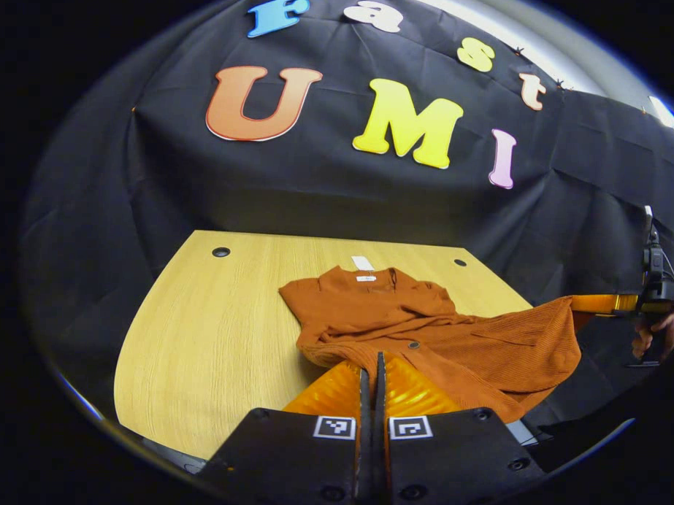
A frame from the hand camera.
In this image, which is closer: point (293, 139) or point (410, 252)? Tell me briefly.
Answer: Comparing point (293, 139) and point (410, 252), the smaller distance from the camera belongs to point (293, 139).
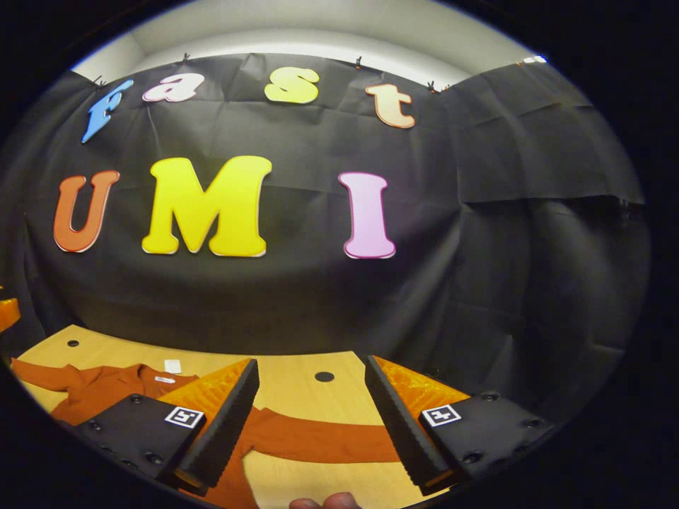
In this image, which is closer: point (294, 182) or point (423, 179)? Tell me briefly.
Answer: Comparing point (294, 182) and point (423, 179), the smaller distance from the camera belongs to point (294, 182).
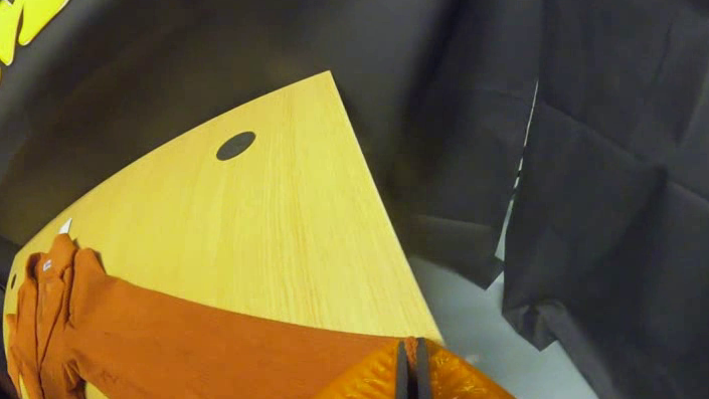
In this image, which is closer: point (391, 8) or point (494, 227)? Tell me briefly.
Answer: Comparing point (391, 8) and point (494, 227), the smaller distance from the camera belongs to point (391, 8).
